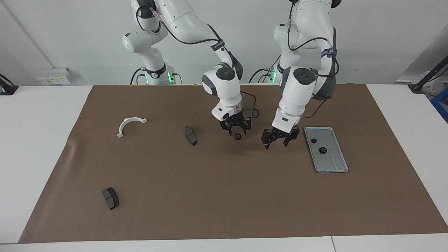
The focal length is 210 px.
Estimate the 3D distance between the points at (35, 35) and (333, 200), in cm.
221.3
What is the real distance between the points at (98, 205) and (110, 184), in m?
0.09
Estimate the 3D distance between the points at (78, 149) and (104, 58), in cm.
111.4
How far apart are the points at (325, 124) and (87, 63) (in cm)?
190.5
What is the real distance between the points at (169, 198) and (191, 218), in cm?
12.0
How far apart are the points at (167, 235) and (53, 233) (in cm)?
40.9
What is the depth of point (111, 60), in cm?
181.8
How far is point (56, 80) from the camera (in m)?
1.85
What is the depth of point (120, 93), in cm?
118.8
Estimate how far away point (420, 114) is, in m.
1.15
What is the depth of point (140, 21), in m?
0.97
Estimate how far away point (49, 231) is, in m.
0.78
